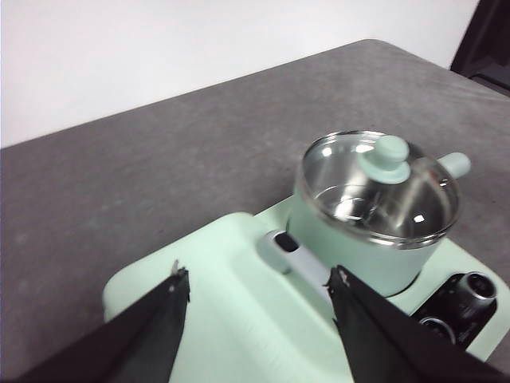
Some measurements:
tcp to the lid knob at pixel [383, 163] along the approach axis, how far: 8.6 inches
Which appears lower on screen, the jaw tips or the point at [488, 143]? the jaw tips
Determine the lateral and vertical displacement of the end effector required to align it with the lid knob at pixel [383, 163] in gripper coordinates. right by 4.4 inches, then down by 0.9 inches
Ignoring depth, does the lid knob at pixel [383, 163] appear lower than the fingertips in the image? no
